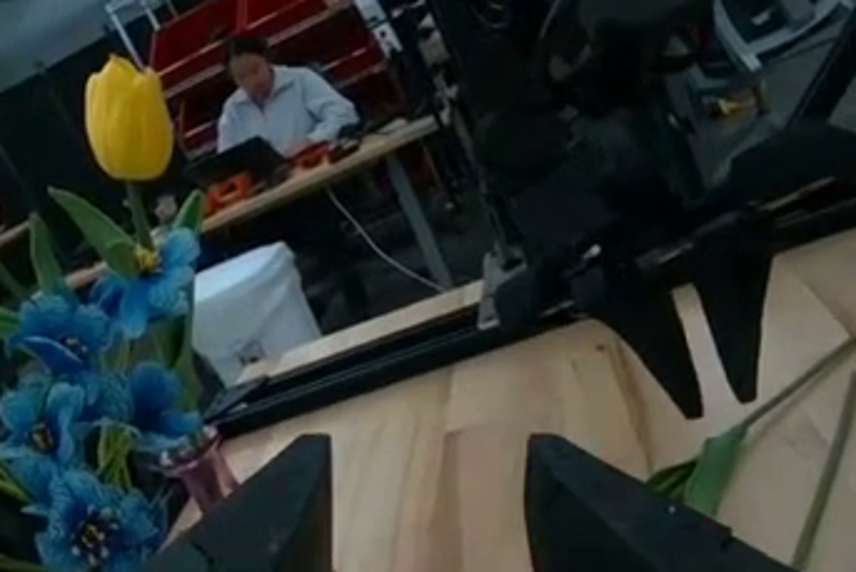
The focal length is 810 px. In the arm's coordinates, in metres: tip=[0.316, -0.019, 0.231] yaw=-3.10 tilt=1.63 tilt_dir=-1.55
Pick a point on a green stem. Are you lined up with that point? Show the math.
Green stem: pixel (852, 393)
Where the gripper would land if it went straight down: below the picture
Offset right in the picture ≈ 0.197 m
Offset up in the picture ≈ 0.332 m
Picture right, in the arm's axes = (cos(yaw), sin(yaw)) = (cos(-3.10), sin(-3.10)) = (-0.999, -0.042)
Picture up, in the arm's axes = (-sin(yaw), cos(yaw)) = (0.042, -0.999)
Move = offset right · picture right + offset up · picture up = 0.197 · (-0.999, -0.042) + 0.332 · (0.042, -0.999) = (-0.183, -0.340) m
New position = tip + move = (0.316, -0.019) + (-0.183, -0.340) = (0.133, -0.359) m
Length of the move = √((-0.183)² + (-0.340)²) = 0.386 m
Lined up (within 0.02 m)? 0.386 ≥ 0.02, so no
